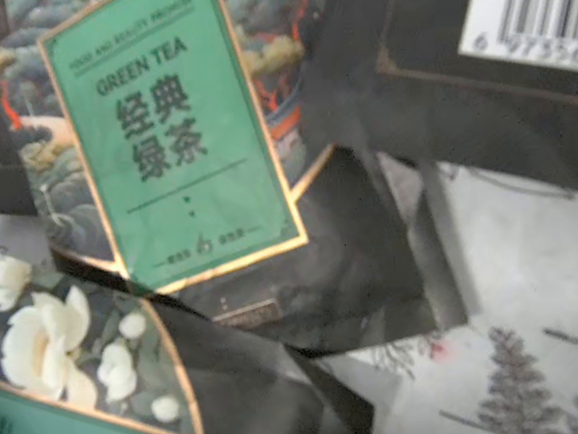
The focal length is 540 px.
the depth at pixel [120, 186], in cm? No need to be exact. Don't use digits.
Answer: ten centimetres
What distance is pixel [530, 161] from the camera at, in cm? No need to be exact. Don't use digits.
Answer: eight centimetres
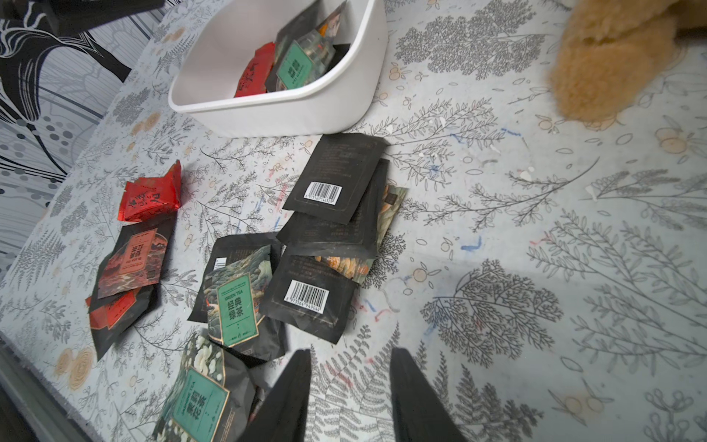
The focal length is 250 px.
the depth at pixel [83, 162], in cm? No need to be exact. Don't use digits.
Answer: forty-nine centimetres
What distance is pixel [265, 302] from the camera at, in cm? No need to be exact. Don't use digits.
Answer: twenty centimetres
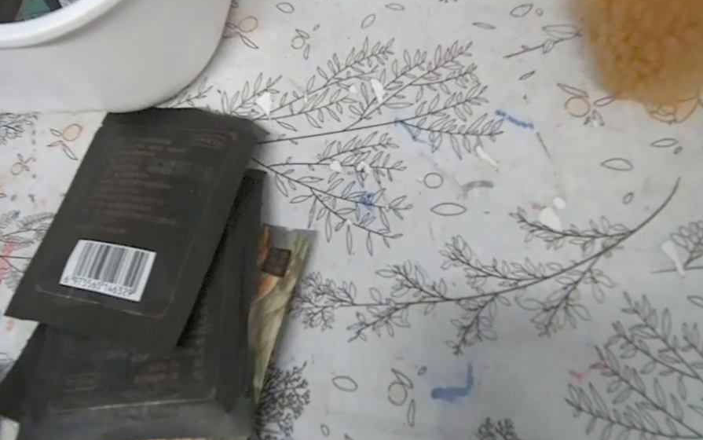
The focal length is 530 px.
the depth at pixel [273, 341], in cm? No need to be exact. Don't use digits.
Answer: seventeen centimetres
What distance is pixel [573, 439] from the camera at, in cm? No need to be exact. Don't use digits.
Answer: fifteen centimetres
